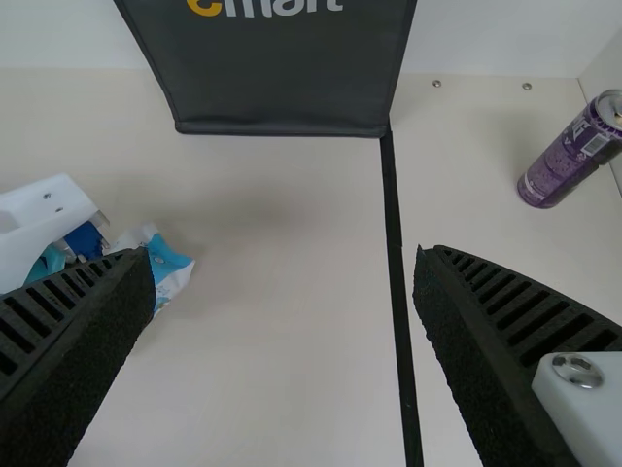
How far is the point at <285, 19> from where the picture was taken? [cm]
38.5 cm

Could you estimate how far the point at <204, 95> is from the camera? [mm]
483 mm

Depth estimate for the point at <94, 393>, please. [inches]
3.2 in

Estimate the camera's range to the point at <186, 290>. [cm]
44.2 cm

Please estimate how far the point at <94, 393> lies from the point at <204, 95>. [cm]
46.2 cm

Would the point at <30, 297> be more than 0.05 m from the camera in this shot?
yes

